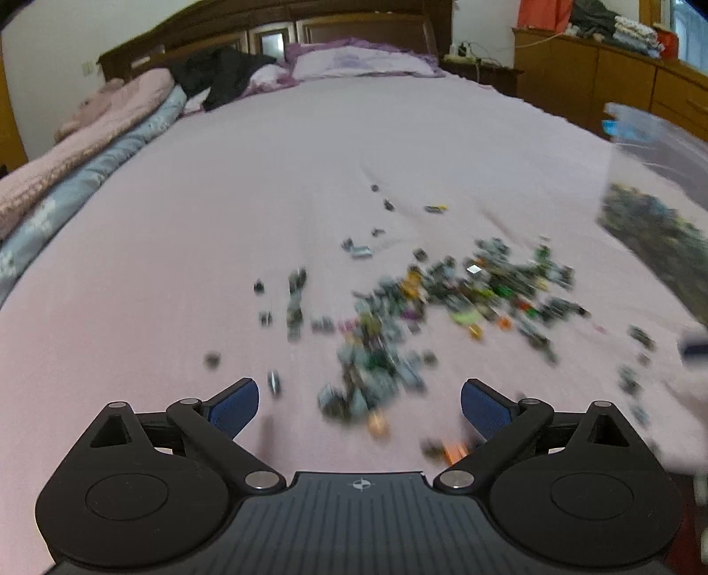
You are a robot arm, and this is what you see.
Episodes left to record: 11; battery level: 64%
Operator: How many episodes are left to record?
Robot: There are 11 episodes left to record.
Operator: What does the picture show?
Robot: A gripper's view of a bed with a pale sheet, many small loose pieces spread over it, a clear container at the right and a wooden headboard behind.
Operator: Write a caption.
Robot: Small building bricks lie scattered across a bed in front of a black gripper.
Operator: What's the depth of the pink bedsheet seen at <221, 230> in this frame?
Robot: 316 mm
Operator: Which of these two is further from the camera: pixel <351, 204>, pixel <263, 67>?
Robot: pixel <263, 67>
Operator: Where along the depth axis is pixel <204, 114>, counting from the camera?
Robot: 1026 mm
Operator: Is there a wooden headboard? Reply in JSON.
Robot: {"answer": "yes"}
